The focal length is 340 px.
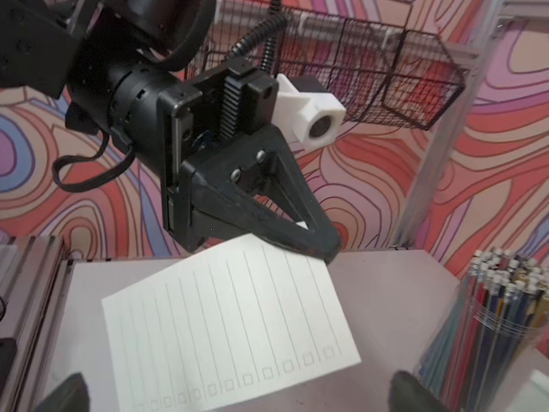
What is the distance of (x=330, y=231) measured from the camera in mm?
190

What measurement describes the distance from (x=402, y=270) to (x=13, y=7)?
703 mm

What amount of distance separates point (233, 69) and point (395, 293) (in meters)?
0.552

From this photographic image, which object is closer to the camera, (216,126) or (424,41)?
(216,126)

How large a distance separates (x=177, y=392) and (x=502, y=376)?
0.387 metres

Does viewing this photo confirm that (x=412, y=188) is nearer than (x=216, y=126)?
No

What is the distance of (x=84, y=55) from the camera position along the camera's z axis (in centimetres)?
19.9

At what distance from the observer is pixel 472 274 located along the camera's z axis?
1.287ft

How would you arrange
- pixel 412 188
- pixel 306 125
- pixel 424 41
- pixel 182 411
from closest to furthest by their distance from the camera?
1. pixel 182 411
2. pixel 306 125
3. pixel 424 41
4. pixel 412 188

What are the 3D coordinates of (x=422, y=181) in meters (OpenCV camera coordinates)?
(0.315, -0.050, 0.762)

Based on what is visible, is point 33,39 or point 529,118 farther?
point 529,118

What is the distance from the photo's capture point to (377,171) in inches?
28.42

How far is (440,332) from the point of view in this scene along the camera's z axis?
1.433 ft

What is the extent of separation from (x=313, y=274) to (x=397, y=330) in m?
0.441

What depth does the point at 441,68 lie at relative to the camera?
25.40 inches

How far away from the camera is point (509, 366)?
15.54 inches

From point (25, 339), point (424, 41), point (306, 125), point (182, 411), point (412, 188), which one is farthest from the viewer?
point (412, 188)

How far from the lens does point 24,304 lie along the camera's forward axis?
1.385ft

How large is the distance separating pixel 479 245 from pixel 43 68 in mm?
737

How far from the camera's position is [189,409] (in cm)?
16.6

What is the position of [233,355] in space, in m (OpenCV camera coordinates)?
(-0.021, 0.069, 0.167)

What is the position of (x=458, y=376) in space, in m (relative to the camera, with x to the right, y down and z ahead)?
(0.208, 0.182, 0.411)

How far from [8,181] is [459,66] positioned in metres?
0.792
